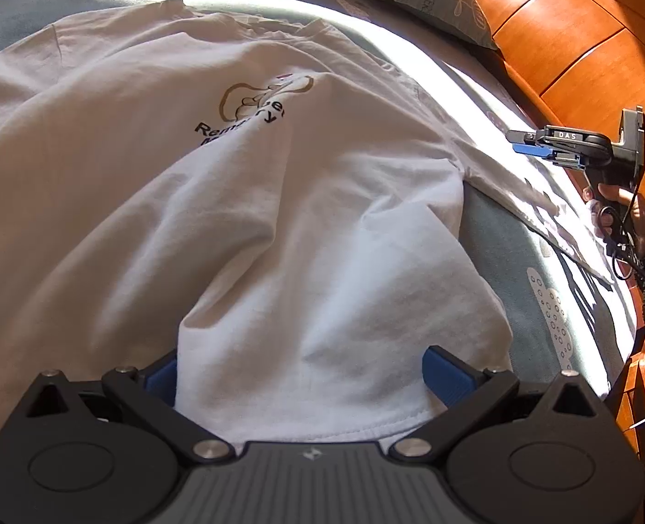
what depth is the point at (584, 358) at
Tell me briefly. The depth of the point at (584, 358) is 30.9 cm.
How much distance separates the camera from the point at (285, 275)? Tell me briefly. Measured from the camera, the point at (285, 275) is 17.4 cm away.
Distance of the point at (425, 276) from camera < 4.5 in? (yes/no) no
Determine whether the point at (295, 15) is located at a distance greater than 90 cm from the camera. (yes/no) no
